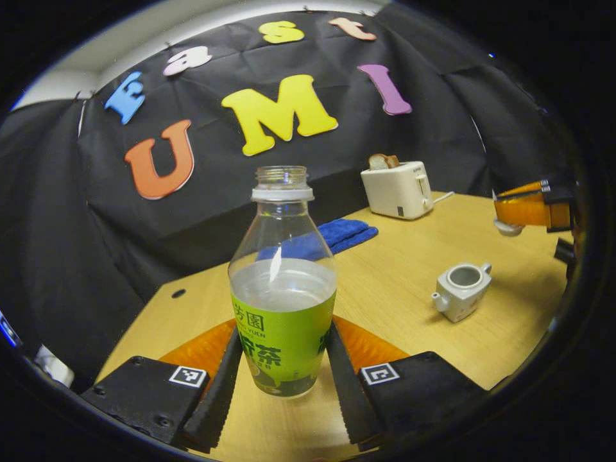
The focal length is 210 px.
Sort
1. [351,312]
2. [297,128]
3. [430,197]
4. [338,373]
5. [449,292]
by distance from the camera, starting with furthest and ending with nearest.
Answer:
1. [297,128]
2. [430,197]
3. [351,312]
4. [449,292]
5. [338,373]

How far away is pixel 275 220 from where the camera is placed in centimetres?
9.6

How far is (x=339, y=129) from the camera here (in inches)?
24.92

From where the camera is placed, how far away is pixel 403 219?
0.539 meters

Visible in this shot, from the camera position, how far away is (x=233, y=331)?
108 millimetres

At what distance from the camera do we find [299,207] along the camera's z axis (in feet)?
0.321

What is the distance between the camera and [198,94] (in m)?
0.503

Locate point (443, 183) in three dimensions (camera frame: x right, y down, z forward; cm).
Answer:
(56.2, -21.9, 69.0)

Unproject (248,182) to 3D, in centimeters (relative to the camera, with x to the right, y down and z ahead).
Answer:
(-18.7, -17.8, 61.8)

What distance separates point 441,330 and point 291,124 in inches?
27.69

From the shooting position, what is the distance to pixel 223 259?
65.9cm

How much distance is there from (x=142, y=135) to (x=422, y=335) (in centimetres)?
97.7

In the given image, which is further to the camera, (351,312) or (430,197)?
(430,197)

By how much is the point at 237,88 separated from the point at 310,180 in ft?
1.546

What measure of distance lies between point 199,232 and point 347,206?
0.521 meters

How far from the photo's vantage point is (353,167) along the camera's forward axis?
67.8cm

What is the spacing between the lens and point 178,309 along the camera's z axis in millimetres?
396

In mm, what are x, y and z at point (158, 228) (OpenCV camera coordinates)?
(-513, -15, 574)

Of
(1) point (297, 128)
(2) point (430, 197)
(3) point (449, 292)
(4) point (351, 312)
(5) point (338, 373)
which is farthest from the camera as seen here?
(1) point (297, 128)

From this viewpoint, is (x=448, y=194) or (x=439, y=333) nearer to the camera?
(x=439, y=333)

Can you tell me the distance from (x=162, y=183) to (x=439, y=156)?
104.0 cm

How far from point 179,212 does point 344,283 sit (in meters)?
0.575

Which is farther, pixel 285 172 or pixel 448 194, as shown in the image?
pixel 448 194
